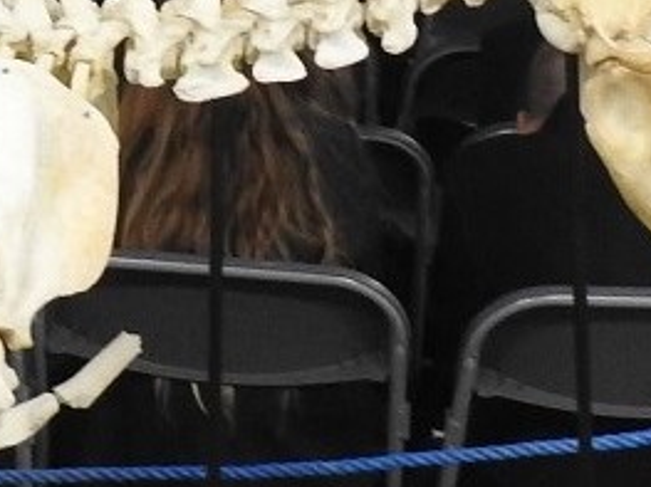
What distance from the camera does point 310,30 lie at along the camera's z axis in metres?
2.86

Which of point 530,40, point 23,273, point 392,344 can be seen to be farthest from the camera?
point 530,40

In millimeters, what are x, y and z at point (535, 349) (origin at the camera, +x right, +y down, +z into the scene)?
(279, 144, 3859)

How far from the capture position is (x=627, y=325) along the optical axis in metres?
3.75

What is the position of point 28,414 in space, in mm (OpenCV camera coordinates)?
(-287, 166, 2708)

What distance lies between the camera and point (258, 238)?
3898 mm

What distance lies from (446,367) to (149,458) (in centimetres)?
68

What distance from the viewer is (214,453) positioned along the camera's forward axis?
9.57 feet

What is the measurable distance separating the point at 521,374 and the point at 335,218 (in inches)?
13.1

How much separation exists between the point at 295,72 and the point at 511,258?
154 cm

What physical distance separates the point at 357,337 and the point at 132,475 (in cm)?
55

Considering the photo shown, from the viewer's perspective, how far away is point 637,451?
13.3 feet

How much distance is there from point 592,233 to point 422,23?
225 centimetres

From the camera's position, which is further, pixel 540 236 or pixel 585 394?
pixel 540 236

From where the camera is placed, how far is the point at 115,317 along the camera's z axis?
3.76 metres

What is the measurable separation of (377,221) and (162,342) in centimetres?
54

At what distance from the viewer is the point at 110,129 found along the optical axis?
284 centimetres

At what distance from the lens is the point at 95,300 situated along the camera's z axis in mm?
3786

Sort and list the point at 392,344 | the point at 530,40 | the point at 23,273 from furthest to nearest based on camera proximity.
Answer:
the point at 530,40, the point at 392,344, the point at 23,273

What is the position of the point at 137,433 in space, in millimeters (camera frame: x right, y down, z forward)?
(-273, 278, 4079)

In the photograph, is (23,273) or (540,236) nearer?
(23,273)

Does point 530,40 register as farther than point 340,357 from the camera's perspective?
Yes

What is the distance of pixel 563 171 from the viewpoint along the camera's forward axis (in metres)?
4.15
